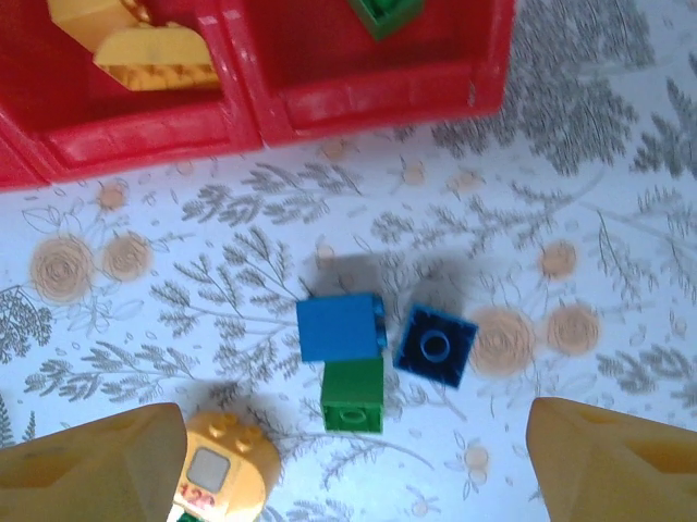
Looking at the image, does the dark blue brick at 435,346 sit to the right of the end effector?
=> yes
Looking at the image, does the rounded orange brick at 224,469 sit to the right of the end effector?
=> no
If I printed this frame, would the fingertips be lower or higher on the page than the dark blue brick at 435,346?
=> The fingertips are lower in the frame.
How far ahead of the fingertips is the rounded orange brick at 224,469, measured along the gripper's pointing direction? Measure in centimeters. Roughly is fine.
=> Estimated 8 cm.
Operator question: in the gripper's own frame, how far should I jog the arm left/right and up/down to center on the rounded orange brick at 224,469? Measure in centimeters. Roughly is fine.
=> Move 6 cm left and 11 cm down.
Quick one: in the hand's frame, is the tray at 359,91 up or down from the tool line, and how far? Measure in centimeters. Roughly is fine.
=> The up/down move of the end effector in its own frame that lines it up with the tray at 359,91 is 6 cm up.
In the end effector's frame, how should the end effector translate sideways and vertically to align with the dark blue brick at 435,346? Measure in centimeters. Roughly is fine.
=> The gripper should go 4 cm right and 5 cm down.
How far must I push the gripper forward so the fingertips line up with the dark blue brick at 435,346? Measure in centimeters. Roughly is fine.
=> Something like 10 cm.
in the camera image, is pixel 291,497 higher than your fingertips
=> No.
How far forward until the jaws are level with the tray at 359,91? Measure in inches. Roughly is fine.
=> 6 in or so.
